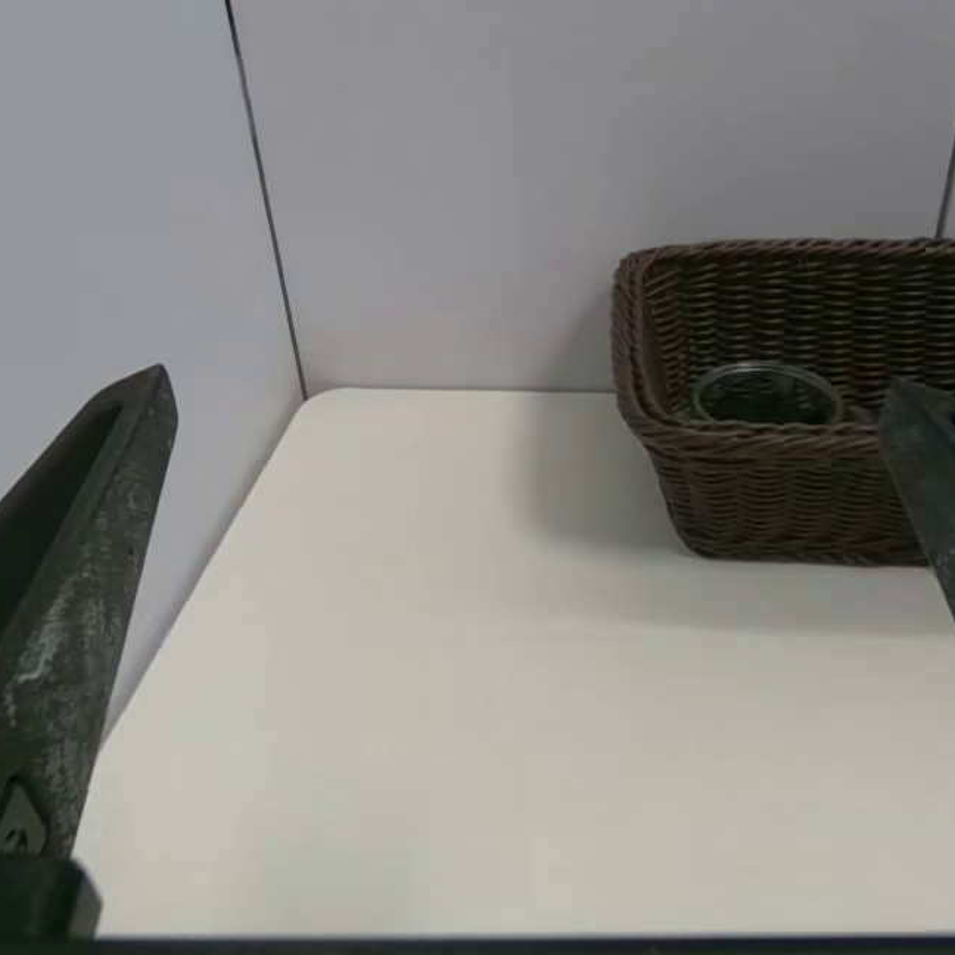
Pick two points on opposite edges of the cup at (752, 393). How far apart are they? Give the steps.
Real size ≈ 7.6 cm
Edges: (691, 393), (837, 393)
Size in the image = 837 - 691 = 146 px
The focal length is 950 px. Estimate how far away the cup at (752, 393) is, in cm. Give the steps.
Depth = focal length · real size / size in the image = 950 · 7.6 / 146 = 49.5 cm
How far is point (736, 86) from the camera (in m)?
0.516
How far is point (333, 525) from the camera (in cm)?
54.0
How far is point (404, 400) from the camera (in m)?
0.649
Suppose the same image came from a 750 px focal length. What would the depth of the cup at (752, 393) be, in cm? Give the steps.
Depth = focal length · real size / size in the image = 750 · 7.6 / 146 = 39.0 cm
